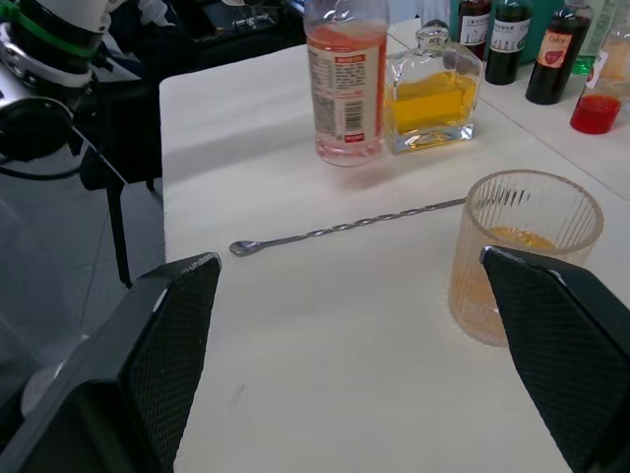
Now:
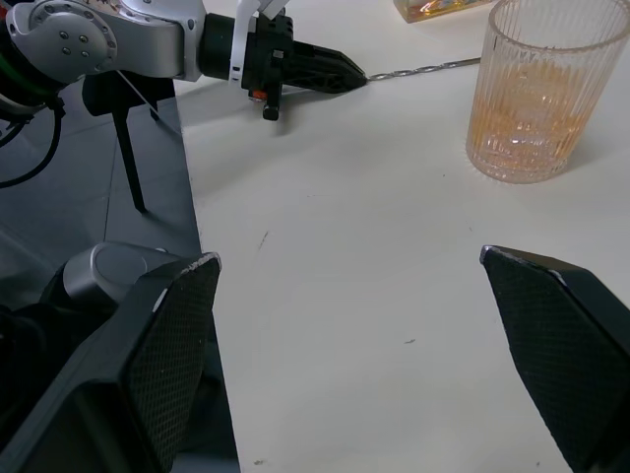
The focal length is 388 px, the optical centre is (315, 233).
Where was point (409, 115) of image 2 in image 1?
[392, 259]
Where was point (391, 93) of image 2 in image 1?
[375, 232]
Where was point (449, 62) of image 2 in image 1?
[431, 205]
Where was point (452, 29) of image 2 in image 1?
[435, 165]
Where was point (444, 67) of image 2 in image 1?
[426, 210]
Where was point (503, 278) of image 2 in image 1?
on the gripper
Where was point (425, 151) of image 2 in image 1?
[407, 302]
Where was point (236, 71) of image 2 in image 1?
moved
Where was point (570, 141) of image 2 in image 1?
hidden
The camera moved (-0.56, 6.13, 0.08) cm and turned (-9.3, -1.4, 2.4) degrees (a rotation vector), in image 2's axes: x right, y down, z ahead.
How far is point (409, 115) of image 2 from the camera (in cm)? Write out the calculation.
In image 1: (392, 259)
Lens distortion: small
With the camera's turn undone = (392, 259) rotated by (9.3, 1.4, -2.4) degrees = (402, 192)
Disparity in y = 192 - 115 = 77 px
Pixels from centre = 192 - 233 = -41 px
Depth = (focal length * move down - pixels from centre * move ahead) / disparity = (388 * 6.13 - (-41) * 0.08) / 77 = (2378.44 - (-3.28)) / 77 = 2381.72 / 77 = 30.9 cm
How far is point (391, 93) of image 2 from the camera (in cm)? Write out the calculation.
In image 1: (375, 232)
Lens distortion: small
With the camera's turn undone = (375, 232) rotated by (9.3, 1.4, -2.4) degrees = (384, 166)
Disparity in y = 166 - 93 = 73 px
Pixels from centre = 166 - 233 = -67 px
Depth = (focal length * move down - pixels from centre * move ahead) / disparity = (388 * 6.13 - (-67) * 0.08) / 73 = (2378.44 - (-5.36)) / 73 = 2383.8 / 73 = 32.7 cm
